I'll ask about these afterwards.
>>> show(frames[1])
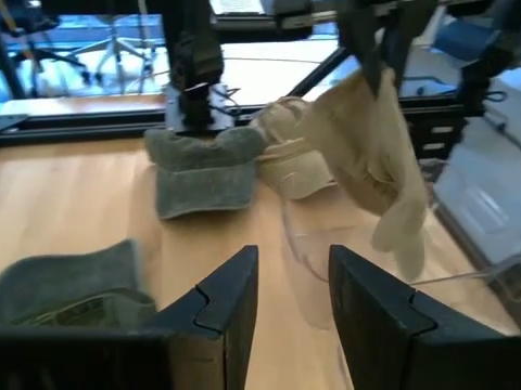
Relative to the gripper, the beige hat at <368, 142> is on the right.
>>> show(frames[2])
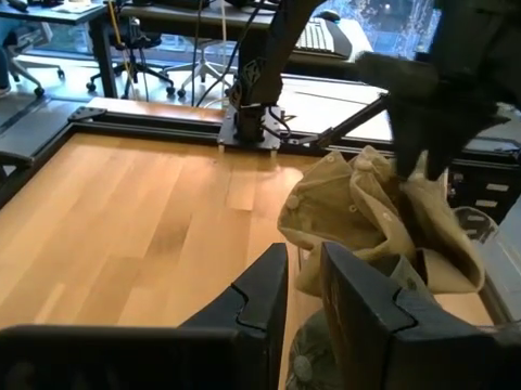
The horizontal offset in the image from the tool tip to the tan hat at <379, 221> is 9 cm to the right.
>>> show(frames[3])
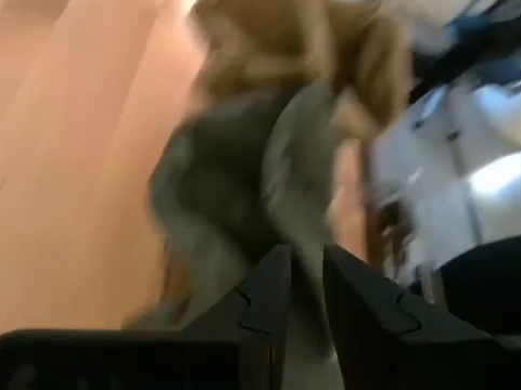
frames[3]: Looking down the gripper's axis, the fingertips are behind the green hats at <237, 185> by 11 cm.
